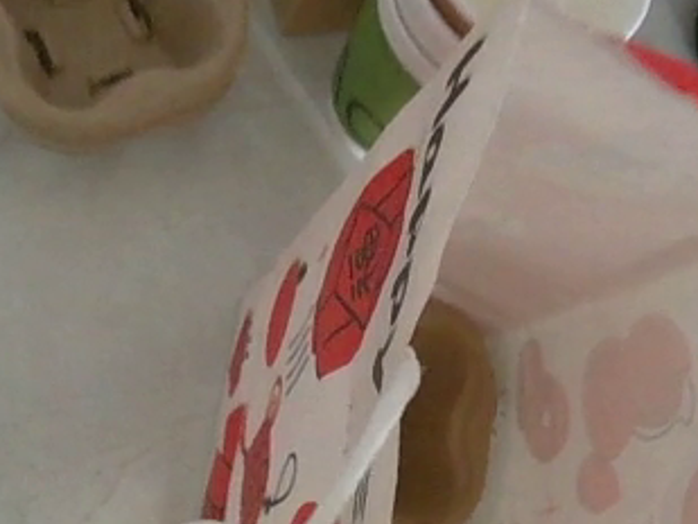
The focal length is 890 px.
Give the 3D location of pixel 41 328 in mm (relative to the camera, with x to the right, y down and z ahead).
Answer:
(-127, 28, 362)

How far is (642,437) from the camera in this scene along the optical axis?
28.4 cm

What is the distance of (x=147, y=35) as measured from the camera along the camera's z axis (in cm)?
38.5

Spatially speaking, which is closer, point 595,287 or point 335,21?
point 595,287

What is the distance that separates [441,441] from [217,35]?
0.19 metres

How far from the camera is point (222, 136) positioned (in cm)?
40.8

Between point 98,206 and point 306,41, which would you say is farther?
point 306,41

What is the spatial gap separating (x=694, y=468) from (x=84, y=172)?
268 mm

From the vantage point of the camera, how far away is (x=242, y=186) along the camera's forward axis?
40.6 centimetres

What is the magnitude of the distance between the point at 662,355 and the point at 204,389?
19.0cm

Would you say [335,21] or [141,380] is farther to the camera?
[335,21]

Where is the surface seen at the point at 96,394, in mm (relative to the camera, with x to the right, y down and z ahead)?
(-105, 55, 363)

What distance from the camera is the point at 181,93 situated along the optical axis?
1.134 feet

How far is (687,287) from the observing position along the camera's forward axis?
0.900 feet

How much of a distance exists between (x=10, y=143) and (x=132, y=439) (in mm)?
135

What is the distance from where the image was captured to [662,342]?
0.28 metres

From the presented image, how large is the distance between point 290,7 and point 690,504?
275 mm

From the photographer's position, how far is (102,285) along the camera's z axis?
374 mm

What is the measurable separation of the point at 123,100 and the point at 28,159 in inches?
2.66

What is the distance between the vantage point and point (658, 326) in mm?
286

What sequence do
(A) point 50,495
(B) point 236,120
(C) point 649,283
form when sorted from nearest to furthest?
(C) point 649,283 → (A) point 50,495 → (B) point 236,120

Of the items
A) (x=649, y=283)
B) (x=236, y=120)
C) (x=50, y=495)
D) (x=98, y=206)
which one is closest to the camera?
(x=649, y=283)

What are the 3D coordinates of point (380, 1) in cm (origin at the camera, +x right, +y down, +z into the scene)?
(1.1, -9.4, 33.2)
